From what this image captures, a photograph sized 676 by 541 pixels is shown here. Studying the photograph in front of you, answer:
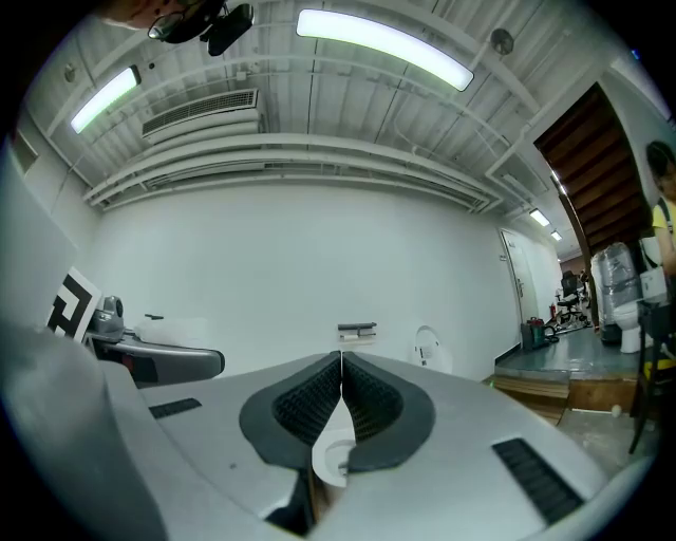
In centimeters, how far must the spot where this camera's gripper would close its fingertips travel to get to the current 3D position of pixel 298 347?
132.2

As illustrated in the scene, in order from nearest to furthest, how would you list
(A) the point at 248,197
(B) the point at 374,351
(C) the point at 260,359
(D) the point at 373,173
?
(C) the point at 260,359
(B) the point at 374,351
(A) the point at 248,197
(D) the point at 373,173

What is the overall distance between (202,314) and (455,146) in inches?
137.51

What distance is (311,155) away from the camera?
4.626ft

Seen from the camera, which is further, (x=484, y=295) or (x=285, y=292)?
(x=484, y=295)

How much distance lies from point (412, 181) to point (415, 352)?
2123 millimetres

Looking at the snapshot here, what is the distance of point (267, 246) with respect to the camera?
1.453 metres

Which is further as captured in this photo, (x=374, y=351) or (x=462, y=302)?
(x=462, y=302)

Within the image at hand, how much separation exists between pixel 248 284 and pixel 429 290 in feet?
6.054

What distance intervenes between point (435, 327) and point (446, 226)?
1.434 metres

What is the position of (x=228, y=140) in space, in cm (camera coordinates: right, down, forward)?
(-109.0, -126.7, 108.8)

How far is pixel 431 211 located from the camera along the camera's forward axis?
2057 millimetres

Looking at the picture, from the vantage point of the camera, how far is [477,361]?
1.516m

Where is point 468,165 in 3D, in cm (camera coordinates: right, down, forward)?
(193.1, -161.9, 179.2)

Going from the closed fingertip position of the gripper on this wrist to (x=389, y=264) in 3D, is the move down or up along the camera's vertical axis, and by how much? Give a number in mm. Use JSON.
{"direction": "up", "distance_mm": 123}

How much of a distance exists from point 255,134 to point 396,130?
59.81 inches

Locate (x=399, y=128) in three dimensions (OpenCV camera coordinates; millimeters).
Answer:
(676, -1671, 1440)

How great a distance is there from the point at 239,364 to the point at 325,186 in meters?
2.057

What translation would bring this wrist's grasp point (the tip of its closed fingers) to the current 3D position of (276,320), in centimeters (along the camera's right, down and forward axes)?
(-54.9, 36.6, 116.3)

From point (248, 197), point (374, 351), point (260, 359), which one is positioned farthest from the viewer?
point (248, 197)

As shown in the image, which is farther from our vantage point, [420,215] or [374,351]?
[420,215]

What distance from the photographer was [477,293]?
1.817 meters

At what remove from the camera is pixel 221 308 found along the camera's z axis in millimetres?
1201

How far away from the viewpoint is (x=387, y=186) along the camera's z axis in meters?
2.014

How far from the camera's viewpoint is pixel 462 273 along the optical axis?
72.67 inches

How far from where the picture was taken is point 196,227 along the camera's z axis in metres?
1.358

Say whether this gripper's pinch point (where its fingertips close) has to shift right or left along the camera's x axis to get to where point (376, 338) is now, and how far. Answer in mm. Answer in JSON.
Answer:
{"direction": "right", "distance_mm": 324}
